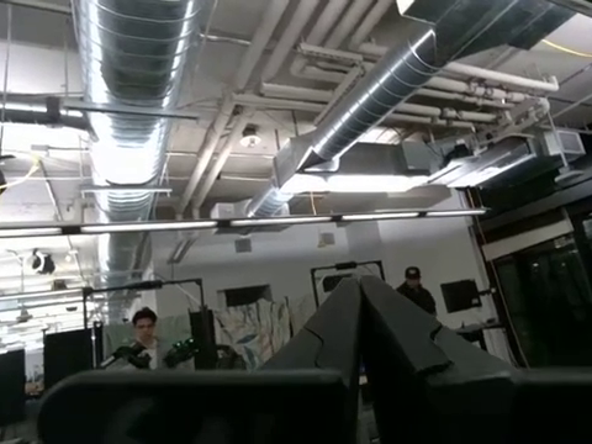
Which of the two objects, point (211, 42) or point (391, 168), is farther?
point (391, 168)

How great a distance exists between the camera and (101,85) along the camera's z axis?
2416 mm

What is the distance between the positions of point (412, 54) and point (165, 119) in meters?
1.69

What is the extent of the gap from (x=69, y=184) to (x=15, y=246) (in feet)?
4.31

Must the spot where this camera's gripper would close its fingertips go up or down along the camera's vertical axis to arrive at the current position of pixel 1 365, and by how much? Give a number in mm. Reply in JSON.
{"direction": "down", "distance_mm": 886}

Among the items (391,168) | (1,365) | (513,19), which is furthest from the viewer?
(391,168)

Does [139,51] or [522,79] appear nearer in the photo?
[139,51]

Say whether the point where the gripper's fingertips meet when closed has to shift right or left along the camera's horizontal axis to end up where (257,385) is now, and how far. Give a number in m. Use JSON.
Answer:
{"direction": "left", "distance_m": 0.022}

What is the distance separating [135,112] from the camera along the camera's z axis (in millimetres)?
2635

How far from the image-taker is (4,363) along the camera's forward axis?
8.679 feet

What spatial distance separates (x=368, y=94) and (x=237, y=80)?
0.96 m

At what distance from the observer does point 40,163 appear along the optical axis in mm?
3856

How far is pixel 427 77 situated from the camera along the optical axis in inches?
96.52

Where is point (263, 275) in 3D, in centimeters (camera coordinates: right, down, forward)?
(-45.2, 75.9, 568.5)

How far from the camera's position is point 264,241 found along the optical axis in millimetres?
5820

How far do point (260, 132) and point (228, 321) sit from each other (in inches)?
112.35

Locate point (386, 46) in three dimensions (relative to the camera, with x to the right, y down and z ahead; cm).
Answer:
(66.1, -127.8, 286.6)

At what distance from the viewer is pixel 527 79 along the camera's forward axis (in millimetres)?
3462

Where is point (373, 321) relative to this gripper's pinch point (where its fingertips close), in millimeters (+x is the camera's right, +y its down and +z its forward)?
(-2, 1, -26)

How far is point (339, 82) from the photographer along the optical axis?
126.50 inches

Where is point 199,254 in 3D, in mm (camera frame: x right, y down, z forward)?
(-1357, 464, 5751)

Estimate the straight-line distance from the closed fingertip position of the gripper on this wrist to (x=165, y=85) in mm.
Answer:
2619

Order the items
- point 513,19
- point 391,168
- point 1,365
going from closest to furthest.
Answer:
point 513,19
point 1,365
point 391,168

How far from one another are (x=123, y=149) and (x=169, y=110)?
0.64 meters

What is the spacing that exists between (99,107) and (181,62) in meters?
0.66

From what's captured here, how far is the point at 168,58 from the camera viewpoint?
2.21 m

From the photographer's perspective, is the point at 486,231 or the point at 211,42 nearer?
the point at 211,42
